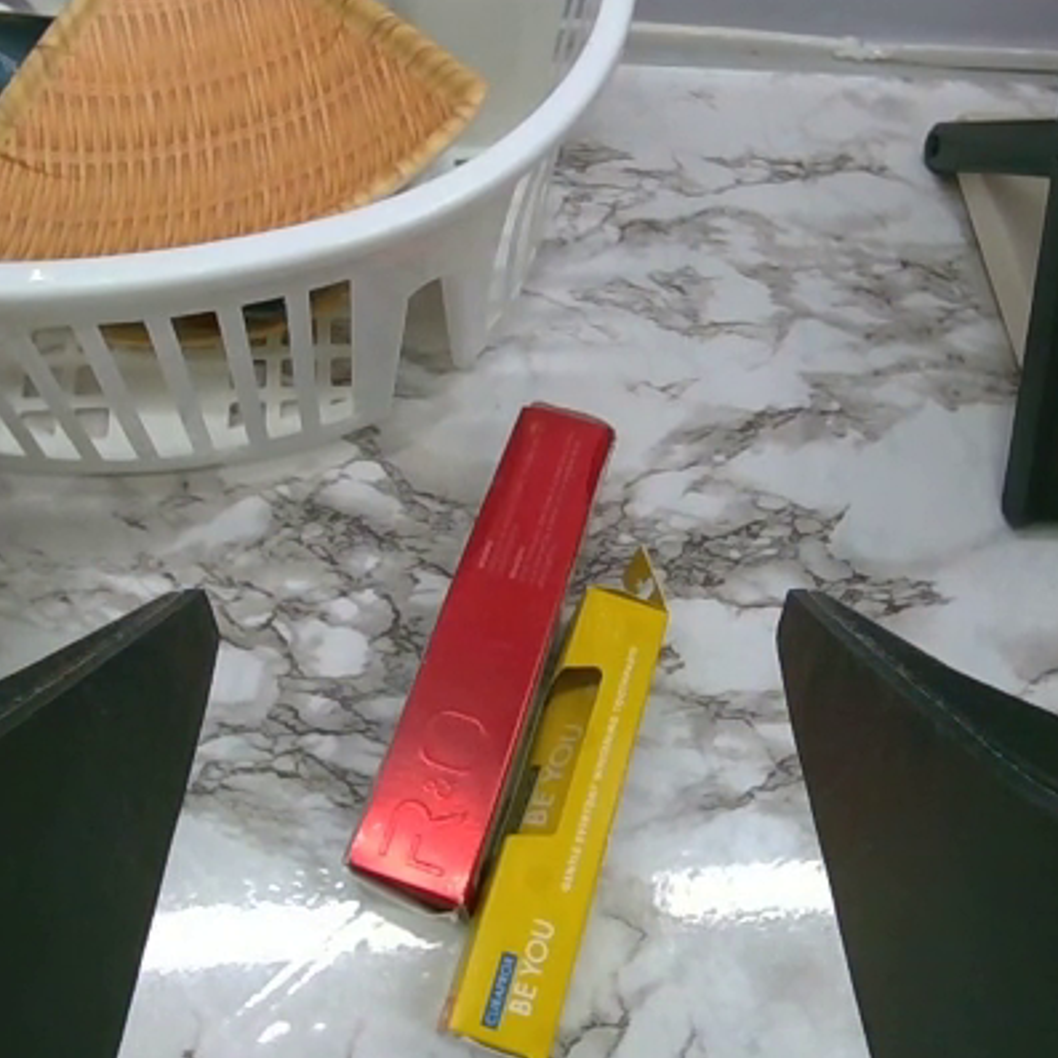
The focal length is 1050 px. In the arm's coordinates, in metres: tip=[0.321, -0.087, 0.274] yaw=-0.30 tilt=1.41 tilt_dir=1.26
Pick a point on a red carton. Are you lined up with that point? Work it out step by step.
Red carton: pixel (435, 806)
Spot straight below the gripper: (438, 881)
Offset right in the picture ≈ -0.002 m
Offset up in the picture ≈ 0.022 m
Picture right, in the arm's axes = (cos(yaw), sin(yaw)) = (cos(-0.30), sin(-0.30)) = (0.955, -0.296)
Picture up, in the arm's axes = (-sin(yaw), cos(yaw)) = (0.296, 0.955)
Move = offset right × picture right + offset up × picture up = -0.002 × (0.955, -0.296) + 0.022 × (0.296, 0.955) = (0.005, 0.022) m
Goal = tip + move = (0.321, -0.087) + (0.005, 0.022) = (0.326, -0.065) m
Distance to move = √(0.005² + 0.022²) = 0.023 m
Lined up (within 0.02 m)? 0.023 ≥ 0.02, so no
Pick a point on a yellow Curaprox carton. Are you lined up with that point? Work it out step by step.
Yellow Curaprox carton: pixel (518, 952)
Spot straight below the gripper: (438, 881)
Offset right in the picture ≈ 0.026 m
Offset up in the picture ≈ -0.020 m
Picture right, in the arm's axes = (cos(yaw), sin(yaw)) = (cos(-0.30), sin(-0.30)) = (0.955, -0.296)
Picture up, in the arm's axes = (-sin(yaw), cos(yaw)) = (0.296, 0.955)
Move = offset right × picture right + offset up × picture up = 0.026 × (0.955, -0.296) + (-0.020) × (0.296, 0.955) = (0.019, -0.027) m
Goal = tip + move = (0.321, -0.087) + (0.019, -0.027) = (0.340, -0.114) m
Distance to move = √(0.019² + (-0.027)²) = 0.033 m
Lined up (within 0.02 m)? 0.033 ≥ 0.02, so no
